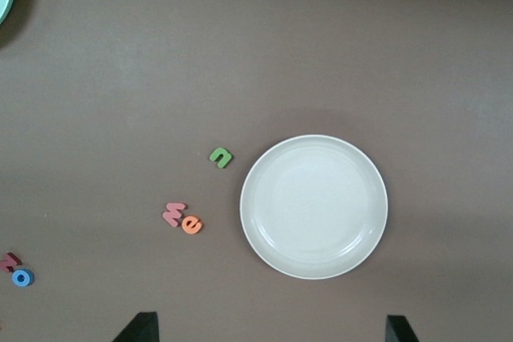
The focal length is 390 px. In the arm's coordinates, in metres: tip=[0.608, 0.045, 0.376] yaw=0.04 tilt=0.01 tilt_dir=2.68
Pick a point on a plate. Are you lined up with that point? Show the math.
Plate: pixel (314, 193)
Spot straight below the gripper: (293, 196)
Offset right in the image ≈ 0.029 m
Offset up in the image ≈ 0.004 m
Image right, in the arm's axes = (cos(yaw), sin(yaw)) = (cos(0.04), sin(0.04)) = (0.999, 0.040)
Image up, in the arm's axes = (-sin(yaw), cos(yaw)) = (-0.040, 0.999)
Move = offset right · image right + offset up · image up = 0.029 · (0.999, 0.040) + 0.004 · (-0.040, 0.999) = (0.029, 0.005) m
New position = tip + move = (0.608, 0.045) + (0.029, 0.005) = (0.637, 0.050) m
Length of the move = √(0.029² + 0.005²) = 0.029 m
Lined up (within 0.02 m)? 0.029 ≥ 0.02, so no
